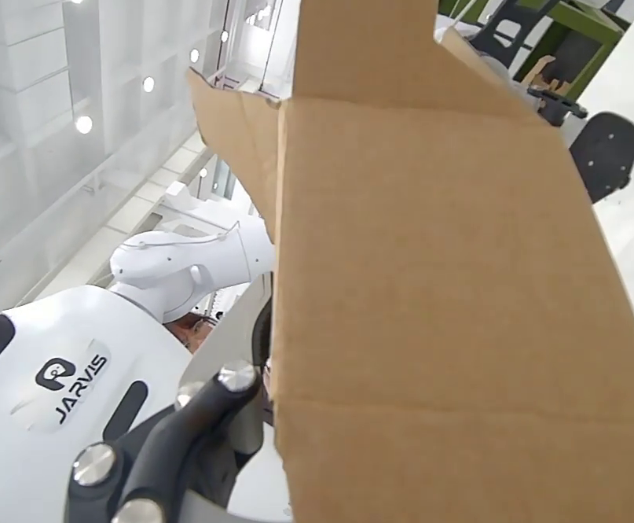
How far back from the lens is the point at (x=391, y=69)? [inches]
3.8 inches.

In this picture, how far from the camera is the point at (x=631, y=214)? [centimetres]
40.0 centimetres.

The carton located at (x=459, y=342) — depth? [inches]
2.6 inches.

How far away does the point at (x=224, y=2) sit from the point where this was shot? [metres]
6.581 metres.

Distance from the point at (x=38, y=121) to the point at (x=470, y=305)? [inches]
218.8 inches.

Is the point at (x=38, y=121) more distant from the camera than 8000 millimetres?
No.

